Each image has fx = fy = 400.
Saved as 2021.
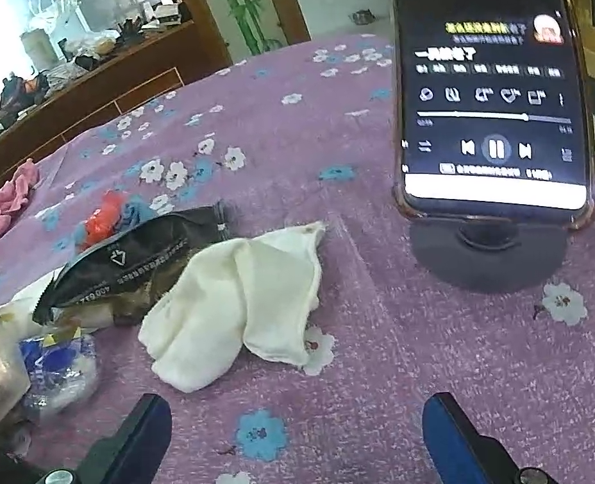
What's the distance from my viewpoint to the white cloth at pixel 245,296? Around 15.5 centimeters.
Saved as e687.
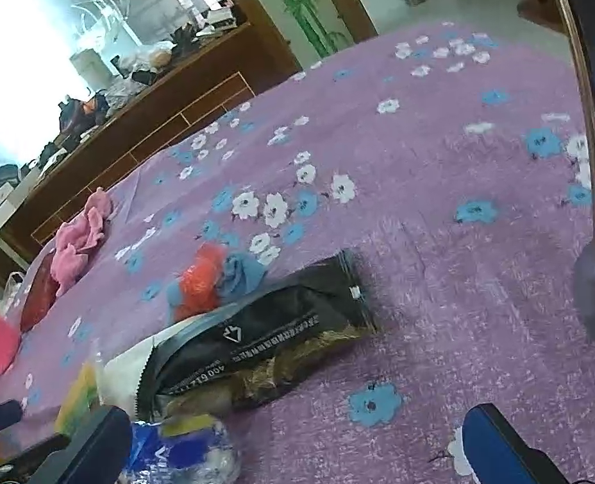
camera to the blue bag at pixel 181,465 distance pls Around 15.3 centimeters.
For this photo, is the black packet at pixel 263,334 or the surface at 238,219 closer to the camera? The black packet at pixel 263,334.
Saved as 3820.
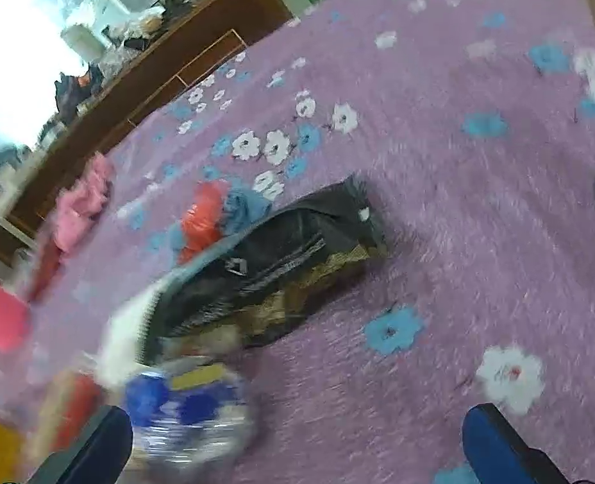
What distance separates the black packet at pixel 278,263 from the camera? Around 17.3 centimeters.
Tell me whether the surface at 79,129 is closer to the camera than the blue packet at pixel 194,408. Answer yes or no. No.
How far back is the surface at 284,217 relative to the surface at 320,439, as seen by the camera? Around 3.8 centimeters.
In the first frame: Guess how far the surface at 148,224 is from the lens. Around 21.4 centimeters.
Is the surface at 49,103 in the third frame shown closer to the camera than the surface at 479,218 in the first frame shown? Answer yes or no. No.
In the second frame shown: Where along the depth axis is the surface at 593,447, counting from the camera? Around 9.5 centimeters.
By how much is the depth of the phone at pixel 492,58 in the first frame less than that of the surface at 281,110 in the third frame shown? 21.0 centimeters.
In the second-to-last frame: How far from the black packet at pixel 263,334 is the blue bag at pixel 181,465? Around 7.4 centimeters.
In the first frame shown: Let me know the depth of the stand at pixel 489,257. Around 17.1 centimeters.
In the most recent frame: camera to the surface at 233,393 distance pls Around 15.5 centimeters.
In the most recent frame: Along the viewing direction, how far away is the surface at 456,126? Around 20.0 centimeters.
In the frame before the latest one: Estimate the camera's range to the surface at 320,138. Around 36.5 centimeters.
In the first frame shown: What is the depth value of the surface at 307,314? Around 16.2 centimeters.
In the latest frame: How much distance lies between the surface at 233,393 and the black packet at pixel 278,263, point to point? Around 5.9 centimeters.
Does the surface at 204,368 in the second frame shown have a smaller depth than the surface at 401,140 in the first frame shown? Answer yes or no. No.
